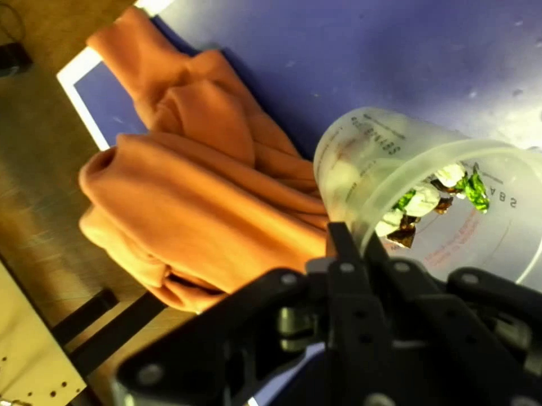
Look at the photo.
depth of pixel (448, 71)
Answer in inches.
11.5 inches
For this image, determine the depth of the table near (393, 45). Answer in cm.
30.3 centimetres
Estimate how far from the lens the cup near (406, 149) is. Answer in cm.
16.0 centimetres
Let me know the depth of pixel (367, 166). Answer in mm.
169 millimetres
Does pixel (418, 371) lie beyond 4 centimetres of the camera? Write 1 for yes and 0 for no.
1
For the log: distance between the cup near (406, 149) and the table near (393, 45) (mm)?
175 millimetres
